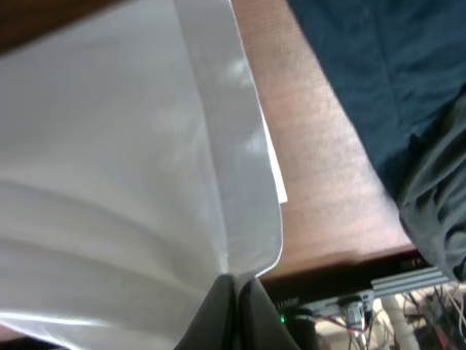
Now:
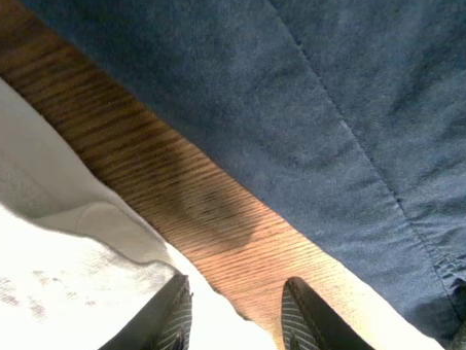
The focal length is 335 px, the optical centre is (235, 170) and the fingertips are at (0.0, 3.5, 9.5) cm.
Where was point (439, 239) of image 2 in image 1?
[404, 96]
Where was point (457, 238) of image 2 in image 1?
[414, 98]
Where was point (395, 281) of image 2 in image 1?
[376, 131]
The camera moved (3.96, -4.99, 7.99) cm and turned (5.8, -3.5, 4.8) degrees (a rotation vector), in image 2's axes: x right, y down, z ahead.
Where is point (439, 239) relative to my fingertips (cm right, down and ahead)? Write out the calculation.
Same point in image 1: (404, 96)
Lens distortion: small
With the camera's turn undone = (404, 96) rotated by (-5.8, 3.5, -4.8) degrees = (421, 114)
Parallax in y = 114 - 239 = -125 px
Pixels from centre = 114 - 170 = -56 px
Depth = (focal length × move down - pixels from centre × move ahead) / parallax = (335 × (-4.99) - (-56) × 7.99) / (-125) = (-1671.65 - (-447.44)) / (-125) = -1224.21 / (-125) = 9.8 cm
Right of the camera = (x - centre x) × depth / focal length = (439 - 235) × 9.8 / 335 = 6.0 cm
Down from the camera = (y - centre y) × depth / focal length = (239 - 170) × 9.8 / 335 = 2.0 cm
From the fingertips = (right, down, depth) - fingertips = (6.0, 2.0, 9.8) - (0.0, 3.5, 9.5) = (6.0, -1.5, 0.3) cm
Would closing now pinch that exact spot? no
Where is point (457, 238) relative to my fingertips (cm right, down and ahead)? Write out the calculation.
Same point in image 1: (414, 98)
Lens distortion: small
With the camera's turn undone = (414, 98) rotated by (-5.8, 3.5, -4.8) degrees = (432, 115)
Parallax in y = 115 - 238 = -123 px
Pixels from centre = 115 - 170 = -55 px
Depth = (focal length × move down - pixels from centre × move ahead) / parallax = (335 × (-4.99) - (-55) × 7.99) / (-123) = (-1671.65 - (-439.45)) / (-123) = -1232.2 / (-123) = 10.0 cm
Right of the camera = (x - centre x) × depth / focal length = (457 - 235) × 10.0 / 335 = 6.6 cm
Down from the camera = (y - centre y) × depth / focal length = (238 - 170) × 10.0 / 335 = 2.0 cm
From the fingertips = (right, down, depth) - fingertips = (6.6, 2.0, 10.0) - (0.0, 3.5, 9.5) = (6.6, -1.5, 0.5) cm
Would closing now pinch that exact spot? no
